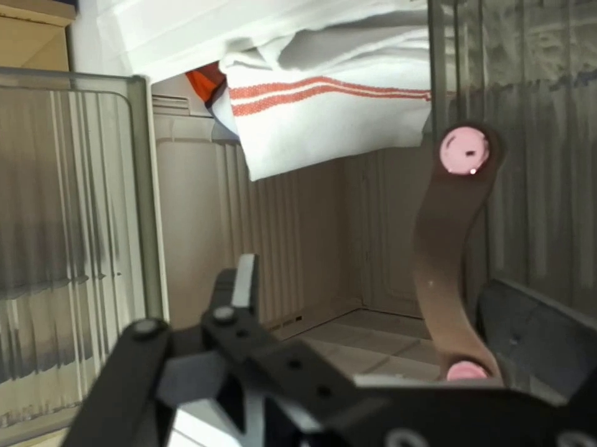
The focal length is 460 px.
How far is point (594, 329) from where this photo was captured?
0.388 ft

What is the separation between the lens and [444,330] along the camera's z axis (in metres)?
0.151

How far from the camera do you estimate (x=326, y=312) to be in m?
0.465

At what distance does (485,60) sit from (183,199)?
0.250m

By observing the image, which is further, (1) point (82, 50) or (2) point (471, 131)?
(1) point (82, 50)

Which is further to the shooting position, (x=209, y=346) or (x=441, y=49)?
(x=441, y=49)

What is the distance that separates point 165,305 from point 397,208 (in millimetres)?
253

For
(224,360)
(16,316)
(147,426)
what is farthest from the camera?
(16,316)

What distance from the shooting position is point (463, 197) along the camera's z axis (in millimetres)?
143

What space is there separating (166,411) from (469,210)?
0.339 ft

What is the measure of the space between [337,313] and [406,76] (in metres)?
0.293

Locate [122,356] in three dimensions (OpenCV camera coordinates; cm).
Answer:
(-3.9, 3.0, 10.1)

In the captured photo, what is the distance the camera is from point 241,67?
0.790 feet

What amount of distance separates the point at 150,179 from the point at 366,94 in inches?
5.85

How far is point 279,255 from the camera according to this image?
0.436 meters

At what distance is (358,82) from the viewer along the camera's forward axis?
0.270 metres

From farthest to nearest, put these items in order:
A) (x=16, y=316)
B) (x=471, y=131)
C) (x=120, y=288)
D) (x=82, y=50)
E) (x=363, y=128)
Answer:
(x=82, y=50) → (x=363, y=128) → (x=120, y=288) → (x=16, y=316) → (x=471, y=131)

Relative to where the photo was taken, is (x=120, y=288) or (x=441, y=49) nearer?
(x=441, y=49)

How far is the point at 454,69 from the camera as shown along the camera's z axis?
0.150 metres

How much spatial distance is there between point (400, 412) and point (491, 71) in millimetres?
114

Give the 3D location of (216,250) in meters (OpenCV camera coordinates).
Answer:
(-0.069, 0.022, 0.377)

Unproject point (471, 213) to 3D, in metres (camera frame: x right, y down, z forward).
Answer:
(0.053, -0.003, 0.142)

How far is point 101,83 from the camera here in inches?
10.60
